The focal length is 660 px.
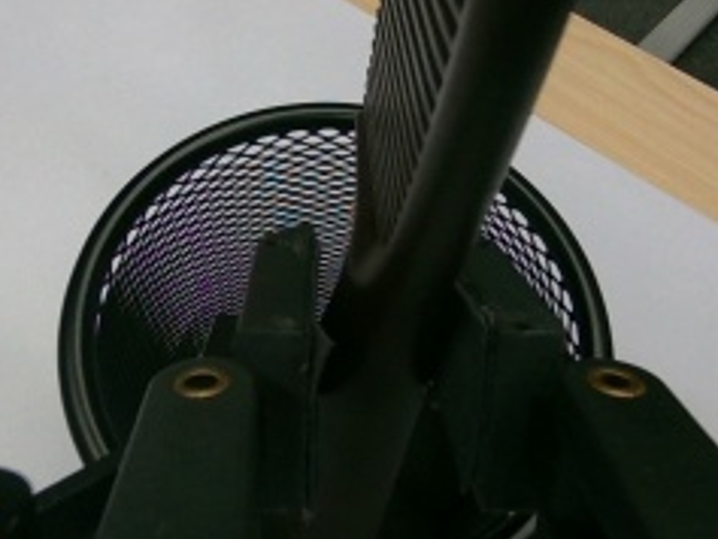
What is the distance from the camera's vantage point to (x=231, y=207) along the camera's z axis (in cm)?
13.7

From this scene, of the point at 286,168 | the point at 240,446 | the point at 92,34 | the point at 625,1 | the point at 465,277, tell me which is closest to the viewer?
the point at 240,446

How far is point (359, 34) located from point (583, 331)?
20.9cm

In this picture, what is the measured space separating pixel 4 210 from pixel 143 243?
0.133 m

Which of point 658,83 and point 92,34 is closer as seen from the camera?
point 92,34

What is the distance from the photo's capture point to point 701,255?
0.241 metres

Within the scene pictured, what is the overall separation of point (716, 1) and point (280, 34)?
4.301ft

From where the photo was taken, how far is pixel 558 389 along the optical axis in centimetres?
7.6

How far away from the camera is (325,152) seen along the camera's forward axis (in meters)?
0.132

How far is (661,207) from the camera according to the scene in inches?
9.85

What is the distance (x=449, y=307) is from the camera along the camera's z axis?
0.289 ft

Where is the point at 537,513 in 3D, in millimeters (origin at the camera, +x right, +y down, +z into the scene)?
(21, 29, 81)

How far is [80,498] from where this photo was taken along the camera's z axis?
0.218ft

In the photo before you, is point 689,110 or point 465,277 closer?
point 465,277

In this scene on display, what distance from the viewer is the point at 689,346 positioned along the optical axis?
222 mm

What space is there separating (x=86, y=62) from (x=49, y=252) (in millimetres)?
91

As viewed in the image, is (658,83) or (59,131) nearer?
(59,131)

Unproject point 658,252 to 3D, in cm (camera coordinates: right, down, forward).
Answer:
(10.6, -0.6, 24.0)

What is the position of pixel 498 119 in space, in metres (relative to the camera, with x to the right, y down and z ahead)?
(0.014, -0.015, 0.066)

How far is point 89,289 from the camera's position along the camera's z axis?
105 millimetres

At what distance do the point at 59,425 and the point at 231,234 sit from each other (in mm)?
94

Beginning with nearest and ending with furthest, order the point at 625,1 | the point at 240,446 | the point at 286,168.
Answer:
1. the point at 240,446
2. the point at 286,168
3. the point at 625,1
